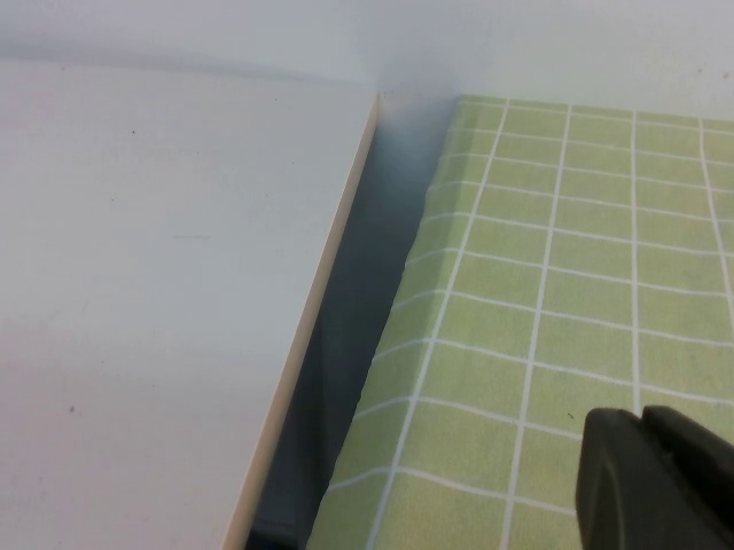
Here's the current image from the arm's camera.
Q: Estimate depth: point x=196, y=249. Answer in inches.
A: I'd estimate 15.4 in.
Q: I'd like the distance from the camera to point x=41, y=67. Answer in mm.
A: Around 569 mm.
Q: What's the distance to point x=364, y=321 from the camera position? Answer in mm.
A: Close to 702 mm.
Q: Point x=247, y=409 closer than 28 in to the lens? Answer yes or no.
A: yes
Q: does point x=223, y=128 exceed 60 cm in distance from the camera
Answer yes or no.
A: no
